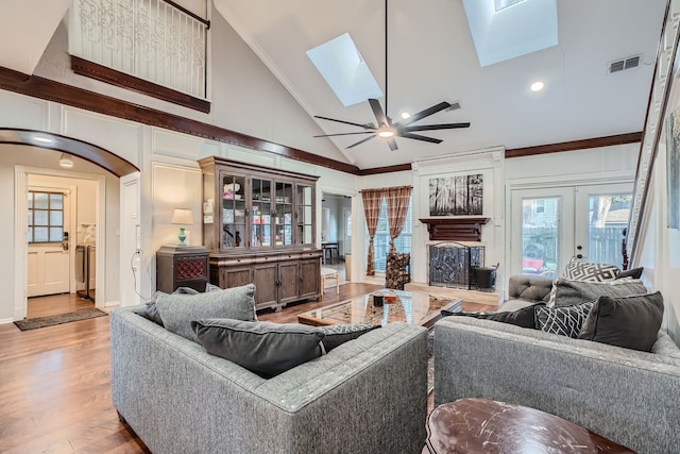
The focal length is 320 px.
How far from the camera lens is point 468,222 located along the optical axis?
5930 millimetres

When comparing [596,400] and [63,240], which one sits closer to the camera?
[596,400]

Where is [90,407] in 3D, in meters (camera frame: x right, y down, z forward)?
(-1.71, 1.24, 2.21)

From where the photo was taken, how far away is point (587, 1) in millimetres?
3330

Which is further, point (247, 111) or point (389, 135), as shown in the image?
point (247, 111)

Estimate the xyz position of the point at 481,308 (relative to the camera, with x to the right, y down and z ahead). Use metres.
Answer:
(2.21, 1.27, 5.00)

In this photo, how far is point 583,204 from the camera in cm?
507

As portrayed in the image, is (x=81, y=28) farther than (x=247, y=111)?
No

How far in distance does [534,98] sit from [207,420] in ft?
17.6

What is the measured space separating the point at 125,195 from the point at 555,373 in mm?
4995

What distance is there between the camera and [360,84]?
17.2 ft

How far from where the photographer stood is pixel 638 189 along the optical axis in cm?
269

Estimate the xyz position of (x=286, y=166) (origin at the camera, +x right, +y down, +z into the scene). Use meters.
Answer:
(-0.97, -1.09, 5.78)

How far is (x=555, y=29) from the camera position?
12.2 ft

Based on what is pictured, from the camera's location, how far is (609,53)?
3750 mm

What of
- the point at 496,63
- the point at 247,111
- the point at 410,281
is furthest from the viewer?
the point at 410,281

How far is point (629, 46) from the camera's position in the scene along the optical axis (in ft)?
11.9

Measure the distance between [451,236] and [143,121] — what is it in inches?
207

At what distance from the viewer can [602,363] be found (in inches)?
46.8

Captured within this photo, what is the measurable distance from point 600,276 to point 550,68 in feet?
9.00

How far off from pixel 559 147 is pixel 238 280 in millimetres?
5440

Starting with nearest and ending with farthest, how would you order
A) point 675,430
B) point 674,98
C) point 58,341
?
point 675,430, point 674,98, point 58,341

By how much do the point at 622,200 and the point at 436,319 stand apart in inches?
156
